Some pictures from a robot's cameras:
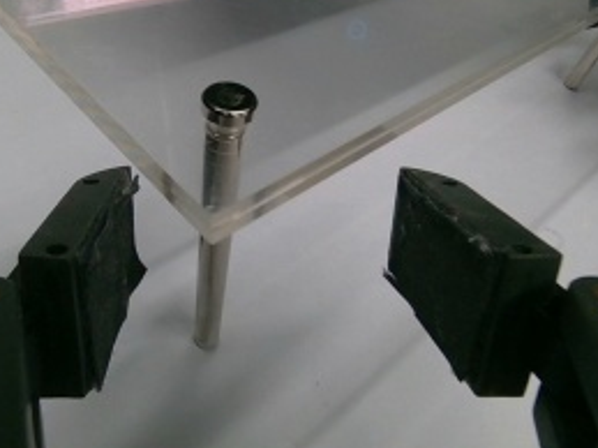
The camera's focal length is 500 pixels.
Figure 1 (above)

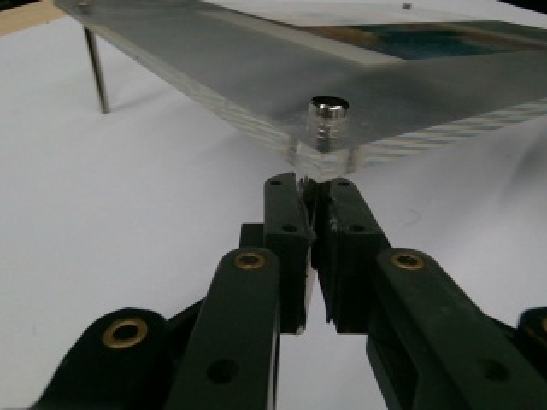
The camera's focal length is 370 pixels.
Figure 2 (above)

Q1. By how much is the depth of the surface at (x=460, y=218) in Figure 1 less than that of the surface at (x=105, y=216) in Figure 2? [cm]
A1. 11.2cm

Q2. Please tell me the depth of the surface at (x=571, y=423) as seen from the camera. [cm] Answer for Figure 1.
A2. roughly 7.2cm

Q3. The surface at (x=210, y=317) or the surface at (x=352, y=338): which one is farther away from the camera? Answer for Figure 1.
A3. the surface at (x=352, y=338)

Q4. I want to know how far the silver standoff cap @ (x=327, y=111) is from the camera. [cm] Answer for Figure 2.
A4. roughly 8.7cm

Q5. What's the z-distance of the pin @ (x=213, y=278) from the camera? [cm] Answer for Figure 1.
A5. roughly 10.0cm

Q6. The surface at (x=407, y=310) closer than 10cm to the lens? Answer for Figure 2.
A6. yes

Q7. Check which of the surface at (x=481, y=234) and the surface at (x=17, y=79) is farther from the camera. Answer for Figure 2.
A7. the surface at (x=17, y=79)

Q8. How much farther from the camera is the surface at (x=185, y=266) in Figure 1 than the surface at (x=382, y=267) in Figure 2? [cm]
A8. 5.9cm

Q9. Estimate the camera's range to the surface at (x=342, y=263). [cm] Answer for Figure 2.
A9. roughly 8.0cm

